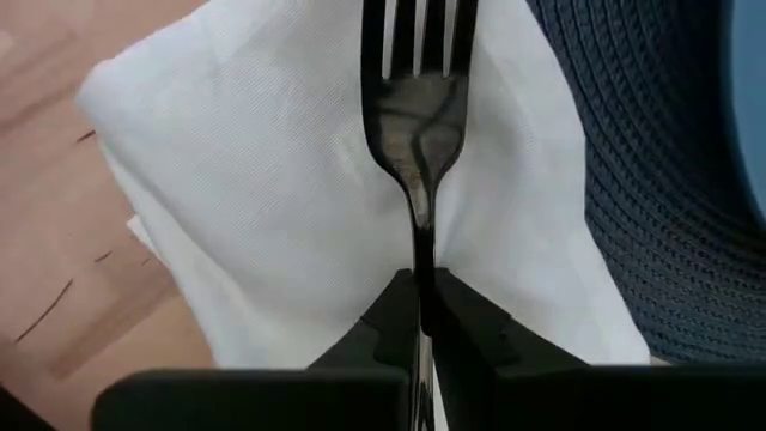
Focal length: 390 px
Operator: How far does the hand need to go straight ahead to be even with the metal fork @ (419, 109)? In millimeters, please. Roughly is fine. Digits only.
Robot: 17
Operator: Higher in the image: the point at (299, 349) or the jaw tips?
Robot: the jaw tips
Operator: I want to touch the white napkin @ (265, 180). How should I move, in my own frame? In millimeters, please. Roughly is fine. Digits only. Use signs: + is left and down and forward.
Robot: 49, -25, 23
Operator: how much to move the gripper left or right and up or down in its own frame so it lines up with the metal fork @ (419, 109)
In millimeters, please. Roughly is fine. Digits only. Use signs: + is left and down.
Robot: 1, -47
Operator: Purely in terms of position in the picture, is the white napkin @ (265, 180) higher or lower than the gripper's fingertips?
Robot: higher
